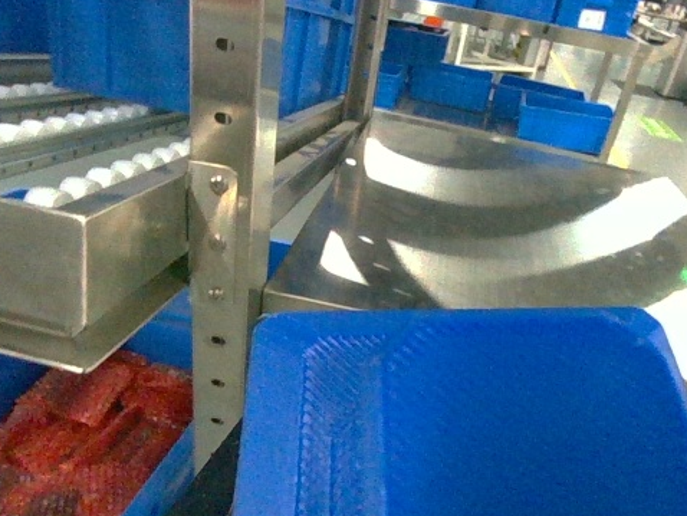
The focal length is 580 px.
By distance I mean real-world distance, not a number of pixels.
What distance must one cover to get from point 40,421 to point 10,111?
42.1cm

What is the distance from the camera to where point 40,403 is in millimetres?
875

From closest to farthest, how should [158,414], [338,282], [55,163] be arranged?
[338,282]
[55,163]
[158,414]

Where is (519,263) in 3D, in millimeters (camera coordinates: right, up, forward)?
(196, -7, 637)

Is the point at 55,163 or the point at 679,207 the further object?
the point at 679,207

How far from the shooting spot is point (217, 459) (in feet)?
0.284

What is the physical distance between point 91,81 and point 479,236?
1.879 feet

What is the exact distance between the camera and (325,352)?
0.079m

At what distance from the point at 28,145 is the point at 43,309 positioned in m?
0.331

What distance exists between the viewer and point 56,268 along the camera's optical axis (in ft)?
1.107

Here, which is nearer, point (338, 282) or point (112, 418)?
point (338, 282)

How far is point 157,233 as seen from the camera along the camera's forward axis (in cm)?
41.8

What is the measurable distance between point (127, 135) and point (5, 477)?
0.454m

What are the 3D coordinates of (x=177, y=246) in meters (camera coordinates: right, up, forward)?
(-0.125, 0.008, 0.454)

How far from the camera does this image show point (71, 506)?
70.3 centimetres

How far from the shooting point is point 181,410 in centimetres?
90.9

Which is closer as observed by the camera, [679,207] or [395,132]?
[679,207]

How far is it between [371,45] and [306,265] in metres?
0.564

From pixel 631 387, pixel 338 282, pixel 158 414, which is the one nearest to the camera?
pixel 631 387

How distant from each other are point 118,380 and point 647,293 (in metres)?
0.769

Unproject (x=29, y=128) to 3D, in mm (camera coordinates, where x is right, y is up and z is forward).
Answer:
(-322, 133, 624)

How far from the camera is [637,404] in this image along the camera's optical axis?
6.1 cm

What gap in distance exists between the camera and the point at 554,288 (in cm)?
59.7
